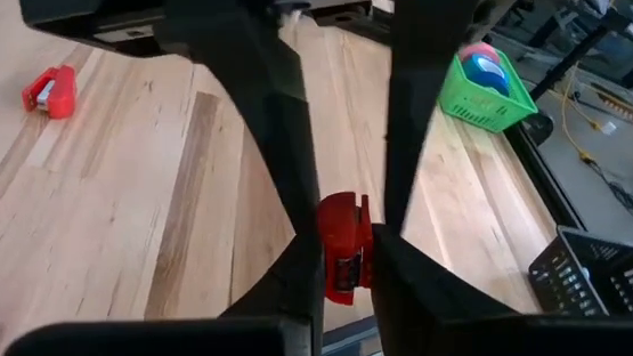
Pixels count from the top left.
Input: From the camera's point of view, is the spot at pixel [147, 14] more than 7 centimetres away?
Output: Yep
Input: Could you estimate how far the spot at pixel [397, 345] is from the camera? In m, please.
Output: 0.076 metres
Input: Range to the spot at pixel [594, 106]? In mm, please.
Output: 3626 millimetres
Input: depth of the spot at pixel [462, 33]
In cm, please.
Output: 9.2 centimetres
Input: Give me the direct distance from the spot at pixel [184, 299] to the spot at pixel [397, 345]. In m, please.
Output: 0.169 metres
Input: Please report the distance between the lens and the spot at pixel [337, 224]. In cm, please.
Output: 10.2 centimetres
